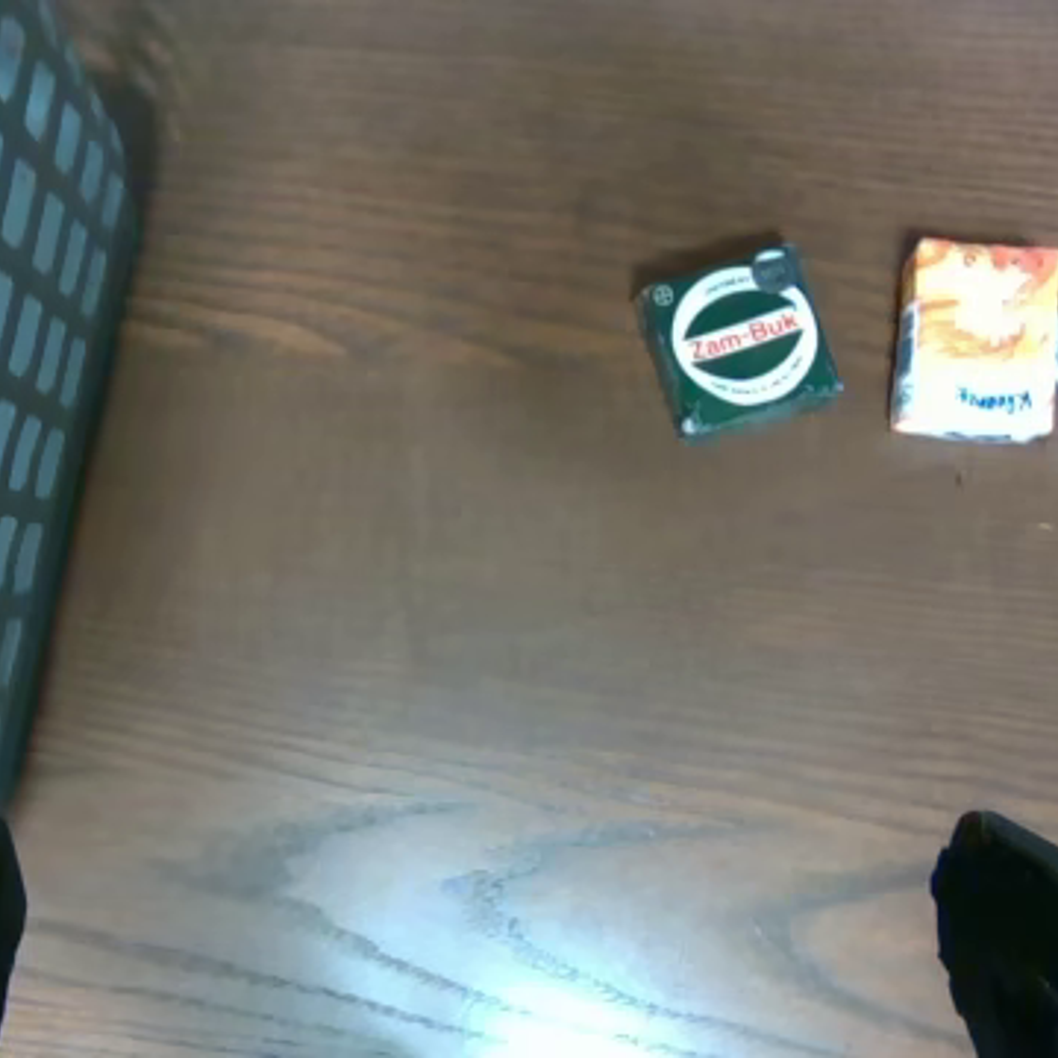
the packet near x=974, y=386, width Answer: Looks like 5.7 cm.
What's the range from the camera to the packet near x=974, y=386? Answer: 36.1 cm or so.
